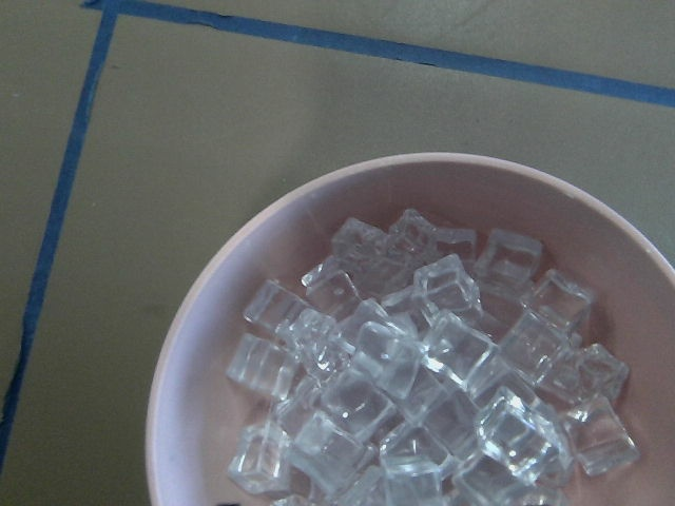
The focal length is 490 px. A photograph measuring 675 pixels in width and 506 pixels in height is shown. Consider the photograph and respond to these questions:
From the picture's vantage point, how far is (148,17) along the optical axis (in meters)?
0.291

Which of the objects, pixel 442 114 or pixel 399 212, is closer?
pixel 399 212

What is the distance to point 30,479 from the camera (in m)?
0.275

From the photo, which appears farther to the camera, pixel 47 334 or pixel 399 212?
pixel 47 334

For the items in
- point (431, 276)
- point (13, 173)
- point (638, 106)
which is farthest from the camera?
point (13, 173)

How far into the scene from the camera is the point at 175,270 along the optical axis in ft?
0.916

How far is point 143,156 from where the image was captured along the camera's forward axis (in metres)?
0.285

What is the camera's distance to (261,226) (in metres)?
0.178

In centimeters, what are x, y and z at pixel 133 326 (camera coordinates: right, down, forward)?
(-11.7, 4.3, 27.8)

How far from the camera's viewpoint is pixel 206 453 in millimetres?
207

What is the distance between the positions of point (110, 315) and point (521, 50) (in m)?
0.278

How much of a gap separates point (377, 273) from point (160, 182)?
0.471 ft

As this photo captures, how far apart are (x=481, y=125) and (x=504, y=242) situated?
0.088 meters

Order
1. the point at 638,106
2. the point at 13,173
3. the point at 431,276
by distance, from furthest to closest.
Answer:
the point at 13,173, the point at 638,106, the point at 431,276

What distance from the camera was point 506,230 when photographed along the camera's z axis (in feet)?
0.706

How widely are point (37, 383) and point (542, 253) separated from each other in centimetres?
28.0

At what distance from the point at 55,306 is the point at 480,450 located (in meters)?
0.242

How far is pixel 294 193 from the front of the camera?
17.7 centimetres

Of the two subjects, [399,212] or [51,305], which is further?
[51,305]

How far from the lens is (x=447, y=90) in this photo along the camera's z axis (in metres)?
0.275

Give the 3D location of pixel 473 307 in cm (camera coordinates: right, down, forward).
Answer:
(5.9, 2.4, 21.3)

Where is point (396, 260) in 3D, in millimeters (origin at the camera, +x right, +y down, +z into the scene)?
(26, 4, 222)

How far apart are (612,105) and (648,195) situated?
0.174 feet
